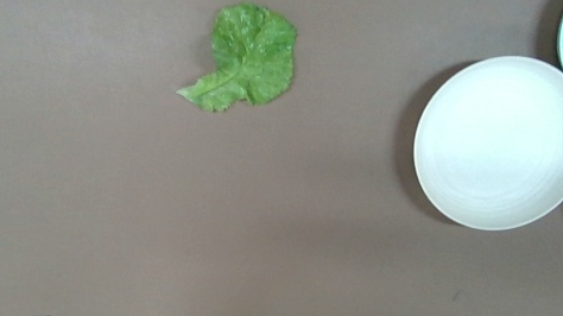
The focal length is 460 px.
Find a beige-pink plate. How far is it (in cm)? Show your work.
Pixel: (503, 143)
Edge pixels: (465, 68), (540, 218)
Apparent span = √((540 - 465)² + (218 - 68)²) = 168 px
Real span ≈ 22.5 cm
Depth = focal length × real span / apparent span = 460 × 22.5 / 168 = 61.6 cm
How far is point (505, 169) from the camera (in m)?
0.612
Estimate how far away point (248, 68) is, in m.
0.604
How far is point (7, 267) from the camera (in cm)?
67.4
